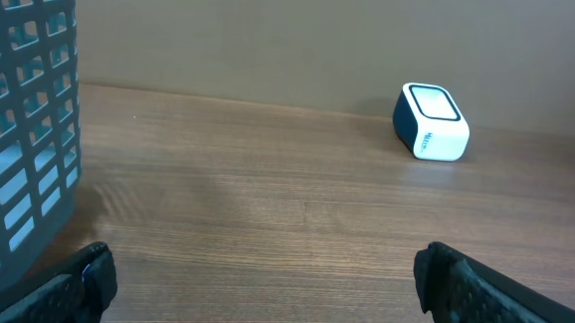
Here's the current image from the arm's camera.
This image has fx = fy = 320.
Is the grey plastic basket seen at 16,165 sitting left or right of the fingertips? Left.
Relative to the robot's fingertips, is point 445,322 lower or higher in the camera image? Lower.
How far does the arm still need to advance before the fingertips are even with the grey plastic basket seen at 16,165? Around 114 mm.
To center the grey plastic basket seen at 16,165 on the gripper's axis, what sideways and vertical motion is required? 169 mm to the left, then 34 mm down.
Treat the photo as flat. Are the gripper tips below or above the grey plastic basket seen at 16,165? Below.
